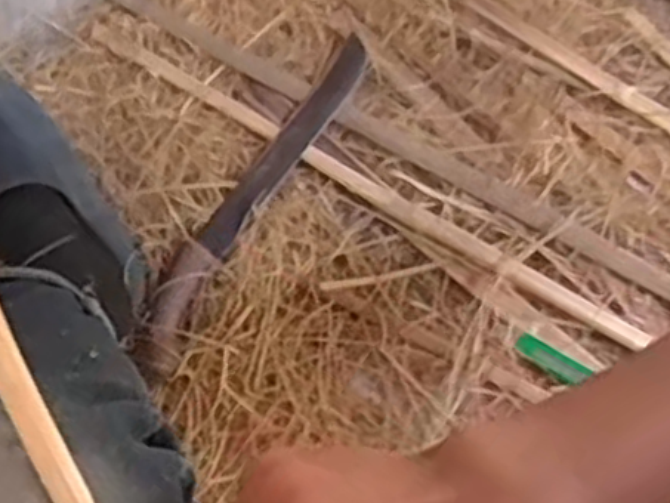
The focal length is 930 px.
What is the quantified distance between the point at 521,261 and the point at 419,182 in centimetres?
12.4

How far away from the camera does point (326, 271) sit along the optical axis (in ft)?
3.011

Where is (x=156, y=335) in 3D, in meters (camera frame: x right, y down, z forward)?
(-0.166, 0.076, 0.851)

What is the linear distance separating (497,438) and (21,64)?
77.8 cm

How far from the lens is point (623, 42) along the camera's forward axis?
1058mm

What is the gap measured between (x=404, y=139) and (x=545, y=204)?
154 mm

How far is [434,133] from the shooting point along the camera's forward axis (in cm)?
97.3

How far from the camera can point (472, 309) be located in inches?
35.86

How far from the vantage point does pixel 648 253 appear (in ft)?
2.995

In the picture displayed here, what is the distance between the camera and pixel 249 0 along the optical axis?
102.3cm

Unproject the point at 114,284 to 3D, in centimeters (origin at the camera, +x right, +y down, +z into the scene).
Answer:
(-20.4, 3.0, 84.9)

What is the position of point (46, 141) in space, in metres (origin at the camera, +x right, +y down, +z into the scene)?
(-0.270, -0.103, 0.849)

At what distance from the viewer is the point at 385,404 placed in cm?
89.3

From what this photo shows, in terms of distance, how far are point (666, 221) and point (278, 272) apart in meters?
0.370

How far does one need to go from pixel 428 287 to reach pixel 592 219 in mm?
169

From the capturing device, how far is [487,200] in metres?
0.931

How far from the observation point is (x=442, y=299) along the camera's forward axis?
91.7 centimetres
